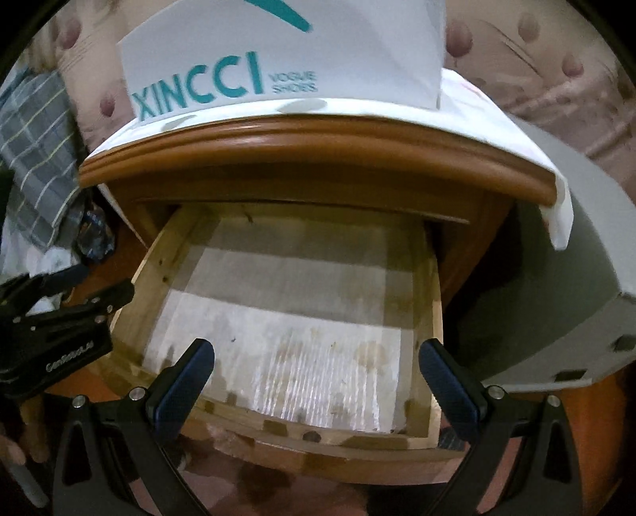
<question>In this picture, how far from the camera is pixel (450,170)? Measure in mm. A rough figure will do. Number only.</question>
<answer>116</answer>
<question>What's the depth to pixel (282,362)? Measure in mm. A rough figure will do. Number only.</question>
<answer>260</answer>
<question>I want to know how far pixel (251,105) is from the camera. Measure in mm. A rough figure will do. Number only.</question>
<answer>142</answer>
<question>what depth is pixel (485,164) at
Measure in mm. A rough figure will do. Number only.</question>
<answer>108</answer>
<question>Checking: how far is pixel (337,147) from my camera right now? Measure in mm. A rough figure will do. Number only.</question>
<answer>123</answer>
<question>Check whether the distance from the camera to pixel (386,261) is below 600 mm.</question>
<answer>Yes</answer>
<question>distance camera pixel (251,280)
Measure in mm. A rough figure will do. Number only.</question>
<answer>326</answer>
<question>What's the length of the vector from pixel (337,147) to pixel (485,164)? Measure in mm. A rough figure will do. Number only.</question>
<answer>88</answer>
